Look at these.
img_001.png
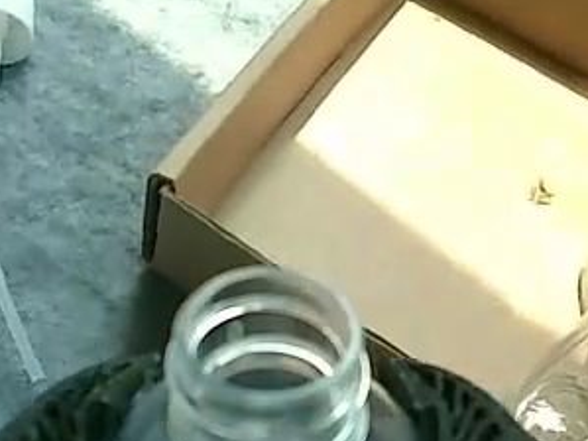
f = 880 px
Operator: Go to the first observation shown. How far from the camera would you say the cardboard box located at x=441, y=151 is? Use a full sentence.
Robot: Along the camera's viewing axis, the cardboard box located at x=441, y=151 is 0.274 metres out.
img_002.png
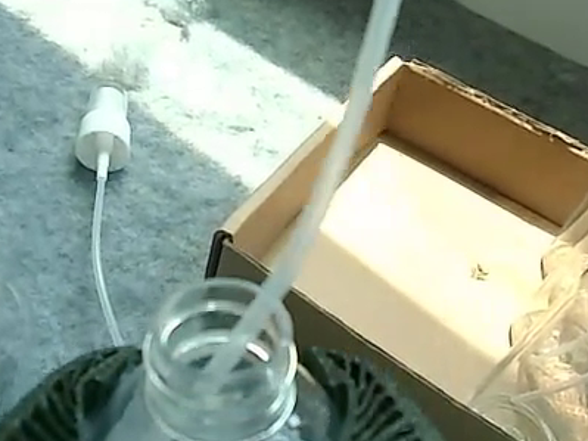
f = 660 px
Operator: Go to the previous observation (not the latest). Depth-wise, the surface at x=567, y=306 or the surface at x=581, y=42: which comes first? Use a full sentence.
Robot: Between the surface at x=567, y=306 and the surface at x=581, y=42, the one more in the foreground is the surface at x=567, y=306.
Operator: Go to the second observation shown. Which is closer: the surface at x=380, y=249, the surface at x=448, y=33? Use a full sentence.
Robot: Looking at the surface at x=380, y=249 and the surface at x=448, y=33, the camera sits closer to the surface at x=380, y=249.
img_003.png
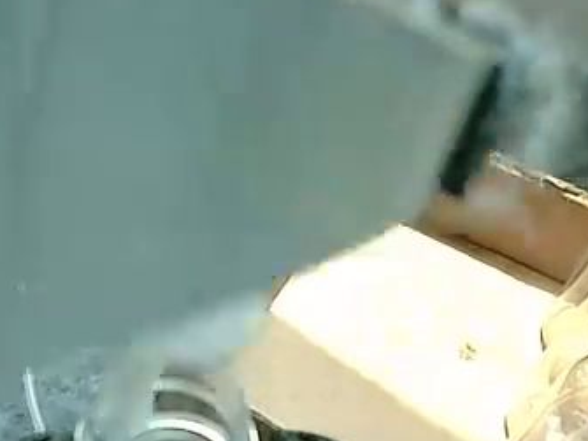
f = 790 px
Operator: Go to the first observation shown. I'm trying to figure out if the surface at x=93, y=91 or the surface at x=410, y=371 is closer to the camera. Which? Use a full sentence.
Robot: When the surface at x=93, y=91 and the surface at x=410, y=371 are compared by distance to the camera, the closer is the surface at x=410, y=371.
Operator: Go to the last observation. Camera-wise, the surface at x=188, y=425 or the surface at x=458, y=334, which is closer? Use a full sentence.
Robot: Of the surface at x=188, y=425 and the surface at x=458, y=334, nearest the camera position is the surface at x=188, y=425.
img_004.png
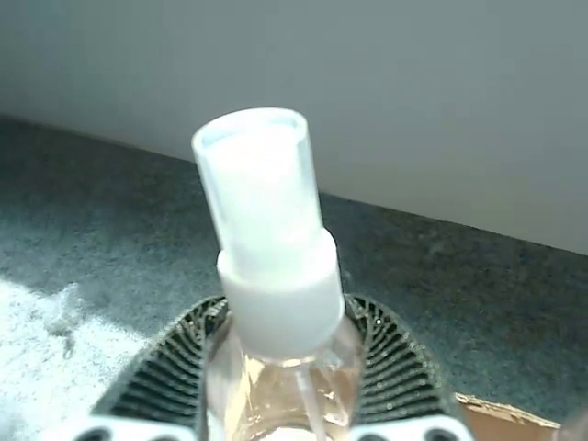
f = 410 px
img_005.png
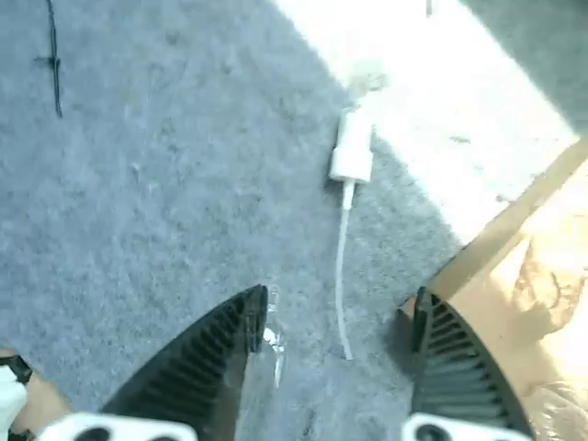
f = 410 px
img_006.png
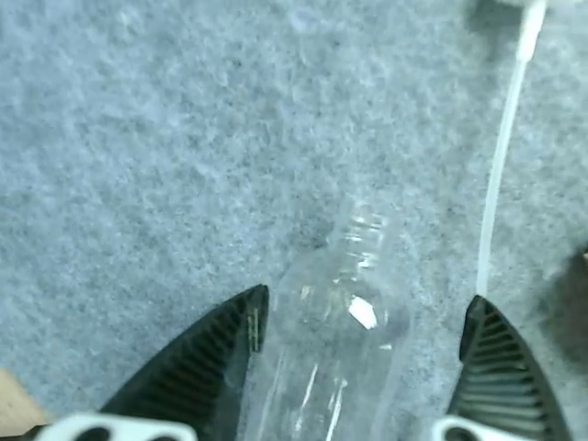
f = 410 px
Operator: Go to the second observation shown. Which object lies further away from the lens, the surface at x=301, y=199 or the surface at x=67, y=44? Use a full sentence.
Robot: Of the pair the surface at x=301, y=199 and the surface at x=67, y=44, the one farther out is the surface at x=67, y=44.
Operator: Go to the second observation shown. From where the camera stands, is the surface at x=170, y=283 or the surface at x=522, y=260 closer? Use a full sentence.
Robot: Between the surface at x=170, y=283 and the surface at x=522, y=260, the lens is nearest to the surface at x=170, y=283.
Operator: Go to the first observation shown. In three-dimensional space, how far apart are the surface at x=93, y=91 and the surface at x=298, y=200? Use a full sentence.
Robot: The surface at x=298, y=200 lies at a distance from the surface at x=93, y=91 of about 0.070 metres.
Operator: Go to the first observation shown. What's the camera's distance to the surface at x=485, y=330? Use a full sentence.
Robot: From where the picture was taken, the surface at x=485, y=330 is about 0.243 metres away.
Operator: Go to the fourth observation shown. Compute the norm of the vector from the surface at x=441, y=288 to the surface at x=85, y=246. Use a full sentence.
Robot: The vector from the surface at x=441, y=288 to the surface at x=85, y=246 has a length of 0.241 metres.
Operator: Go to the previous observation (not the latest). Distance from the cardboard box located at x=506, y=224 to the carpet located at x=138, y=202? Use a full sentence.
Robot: From the carpet located at x=138, y=202 to the cardboard box located at x=506, y=224 it is 0.207 metres.
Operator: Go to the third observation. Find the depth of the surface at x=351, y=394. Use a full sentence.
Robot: The range from the camera to the surface at x=351, y=394 is 0.278 metres.
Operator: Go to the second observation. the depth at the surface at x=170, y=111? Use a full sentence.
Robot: The distance between the lens and the surface at x=170, y=111 is 0.323 metres.
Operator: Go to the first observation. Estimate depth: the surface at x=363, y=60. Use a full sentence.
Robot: The picture puts the surface at x=363, y=60 at a depth of 0.287 metres.
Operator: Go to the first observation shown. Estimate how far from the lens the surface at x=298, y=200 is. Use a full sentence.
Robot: From the lens, the surface at x=298, y=200 is about 0.255 metres away.
